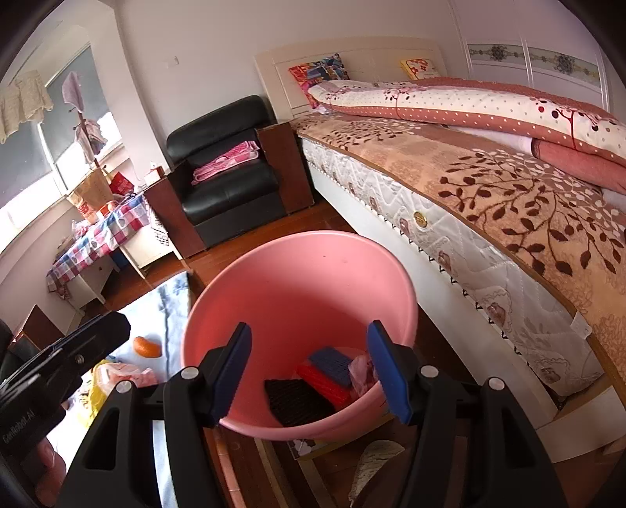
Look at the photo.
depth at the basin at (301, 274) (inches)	12.3
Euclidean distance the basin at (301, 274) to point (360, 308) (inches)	3.5
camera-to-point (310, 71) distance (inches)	51.9
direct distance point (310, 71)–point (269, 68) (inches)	12.2
